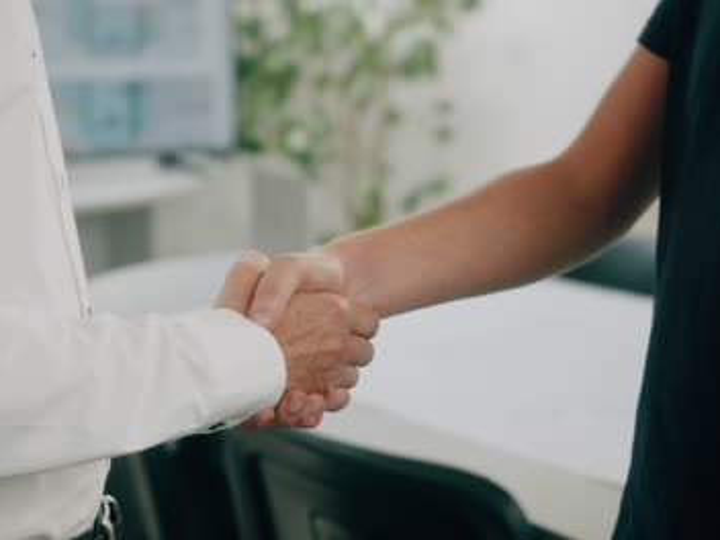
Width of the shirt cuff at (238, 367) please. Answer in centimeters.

roughly 8 cm

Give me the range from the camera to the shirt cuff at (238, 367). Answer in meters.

roughly 1.18 m

